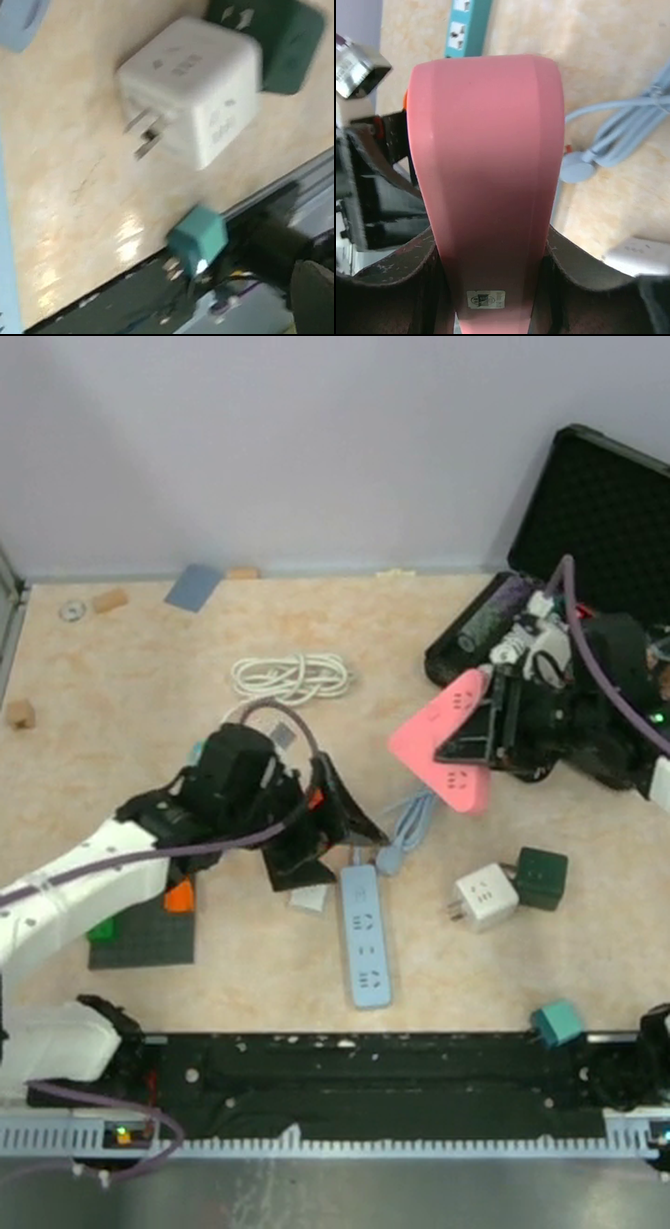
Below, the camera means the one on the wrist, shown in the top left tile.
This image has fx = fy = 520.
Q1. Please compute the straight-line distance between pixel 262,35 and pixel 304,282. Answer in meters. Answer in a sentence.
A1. The Euclidean distance from pixel 262,35 to pixel 304,282 measures 0.20 meters.

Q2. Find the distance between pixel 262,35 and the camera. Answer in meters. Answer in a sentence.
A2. Pixel 262,35 is at a depth of 0.31 meters.

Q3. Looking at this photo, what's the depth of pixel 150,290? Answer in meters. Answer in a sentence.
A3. In this image, the depth of pixel 150,290 is roughly 0.43 meters.

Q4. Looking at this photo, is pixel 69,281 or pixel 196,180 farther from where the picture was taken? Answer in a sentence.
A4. Of pixel 69,281 and pixel 196,180, the more distant from the viewpoint is pixel 196,180.

